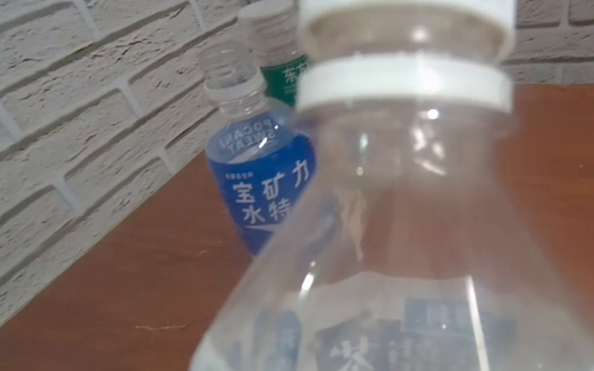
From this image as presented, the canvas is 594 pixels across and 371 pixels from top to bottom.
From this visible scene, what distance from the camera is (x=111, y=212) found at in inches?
25.06

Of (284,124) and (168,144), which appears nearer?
(284,124)

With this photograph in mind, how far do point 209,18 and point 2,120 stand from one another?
1.093 feet

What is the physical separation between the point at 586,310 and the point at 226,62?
0.290 metres

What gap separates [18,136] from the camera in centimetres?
56.1

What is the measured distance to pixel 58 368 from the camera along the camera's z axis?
16.52 inches

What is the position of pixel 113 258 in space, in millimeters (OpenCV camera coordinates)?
(-202, 85, 540)

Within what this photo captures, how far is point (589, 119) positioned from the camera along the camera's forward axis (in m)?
0.461

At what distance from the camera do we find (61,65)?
59.8 centimetres

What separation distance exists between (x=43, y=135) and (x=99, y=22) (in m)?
0.153

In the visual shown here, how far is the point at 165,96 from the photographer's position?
704mm

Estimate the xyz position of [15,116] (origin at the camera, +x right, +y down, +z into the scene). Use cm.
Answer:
(-29.0, -6.0, 56.0)

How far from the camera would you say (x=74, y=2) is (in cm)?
61.4

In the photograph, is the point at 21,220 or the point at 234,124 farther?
the point at 21,220

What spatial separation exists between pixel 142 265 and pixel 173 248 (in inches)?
1.38

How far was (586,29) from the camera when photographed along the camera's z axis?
1.787ft

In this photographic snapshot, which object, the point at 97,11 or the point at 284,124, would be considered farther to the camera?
the point at 97,11

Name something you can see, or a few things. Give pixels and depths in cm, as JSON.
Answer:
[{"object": "green-necked bottle", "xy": [279, 68], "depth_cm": 31.9}, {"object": "wider white cap", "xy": [270, 16], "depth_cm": 30.6}]
